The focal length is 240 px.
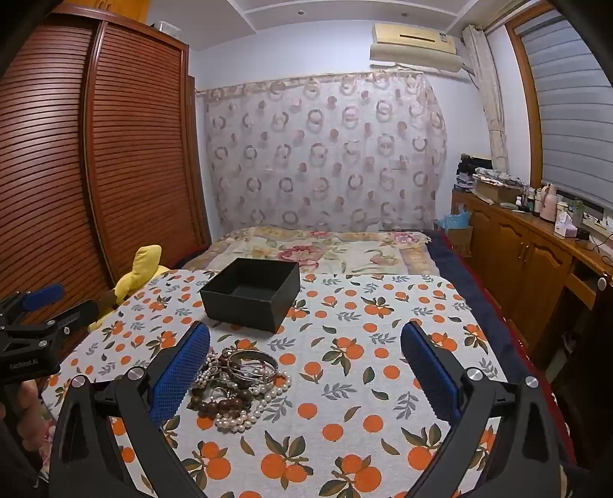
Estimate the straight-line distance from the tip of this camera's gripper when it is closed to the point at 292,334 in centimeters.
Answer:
21.8

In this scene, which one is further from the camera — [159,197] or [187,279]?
[159,197]

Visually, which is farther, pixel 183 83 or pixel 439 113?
pixel 439 113

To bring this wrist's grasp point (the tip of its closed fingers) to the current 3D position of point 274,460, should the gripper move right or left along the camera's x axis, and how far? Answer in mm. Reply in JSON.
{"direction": "left", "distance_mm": 29}

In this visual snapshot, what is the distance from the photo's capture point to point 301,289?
0.442 m

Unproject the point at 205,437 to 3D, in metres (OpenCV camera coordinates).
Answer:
(-0.105, 0.187, 0.178)

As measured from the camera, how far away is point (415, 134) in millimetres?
1767

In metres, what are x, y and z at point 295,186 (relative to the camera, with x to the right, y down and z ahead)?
(-0.093, -0.680, 2.168)

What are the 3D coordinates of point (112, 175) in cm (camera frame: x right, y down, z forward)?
(-80.7, -34.9, 69.5)

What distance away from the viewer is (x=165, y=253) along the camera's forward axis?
110.5 centimetres

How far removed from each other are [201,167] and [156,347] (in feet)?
7.307

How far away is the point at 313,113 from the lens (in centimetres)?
186.6

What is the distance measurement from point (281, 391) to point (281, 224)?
2163 mm

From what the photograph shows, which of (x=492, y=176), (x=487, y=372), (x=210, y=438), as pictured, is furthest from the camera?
(x=492, y=176)

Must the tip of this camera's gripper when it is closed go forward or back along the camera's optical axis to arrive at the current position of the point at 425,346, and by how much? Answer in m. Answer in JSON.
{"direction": "back", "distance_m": 0.048}

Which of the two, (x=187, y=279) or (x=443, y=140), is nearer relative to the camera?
(x=187, y=279)

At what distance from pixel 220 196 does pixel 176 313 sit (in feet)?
7.089

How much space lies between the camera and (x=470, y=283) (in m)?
0.859

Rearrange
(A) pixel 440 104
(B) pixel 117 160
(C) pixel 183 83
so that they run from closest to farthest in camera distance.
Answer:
(B) pixel 117 160
(C) pixel 183 83
(A) pixel 440 104

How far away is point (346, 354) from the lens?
0.288 m

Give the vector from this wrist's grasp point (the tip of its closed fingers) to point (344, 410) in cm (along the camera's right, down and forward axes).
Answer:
(4.1, 12.5, 8.2)

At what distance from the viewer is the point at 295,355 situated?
0.294m

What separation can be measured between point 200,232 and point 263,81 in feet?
5.214

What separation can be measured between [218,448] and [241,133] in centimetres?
237.6

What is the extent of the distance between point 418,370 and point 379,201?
220.1 centimetres

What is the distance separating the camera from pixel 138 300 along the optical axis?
42.3 cm

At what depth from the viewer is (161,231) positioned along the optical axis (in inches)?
41.83
